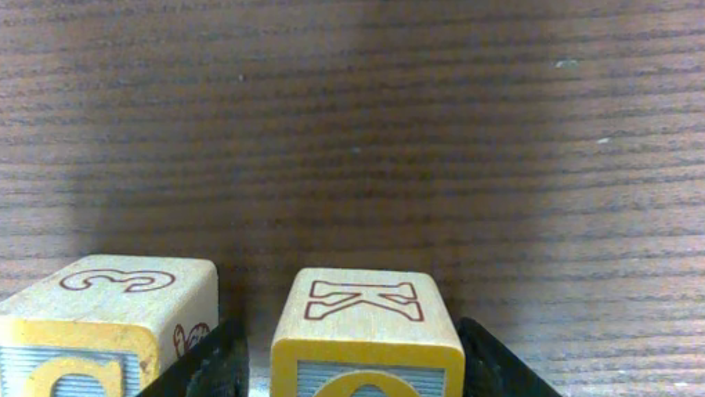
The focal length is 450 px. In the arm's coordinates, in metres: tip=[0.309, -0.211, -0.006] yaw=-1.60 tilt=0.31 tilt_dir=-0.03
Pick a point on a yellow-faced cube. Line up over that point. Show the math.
Yellow-faced cube: pixel (72, 343)
Spot straight below the gripper: (340, 344)
Offset right in the image ≈ -0.041 m
Offset up in the image ≈ 0.013 m
Image right, in the arm's axes = (cos(yaw), sin(yaw)) = (cos(-1.60), sin(-1.60)) = (-0.029, -1.000)
Image up, in the arm's axes = (-sin(yaw), cos(yaw)) = (1.000, -0.029)
Move = offset right × image right + offset up × image up = -0.041 × (-0.029, -1.000) + 0.013 × (1.000, -0.029) = (0.014, 0.041) m
Target = tip + move = (0.309, -0.211) + (0.014, 0.041) = (0.323, -0.170) m
Distance to move = √(0.014² + 0.041²) = 0.043 m
Lined up before the move (within 0.02 m)? 0.043 ≥ 0.02, so no
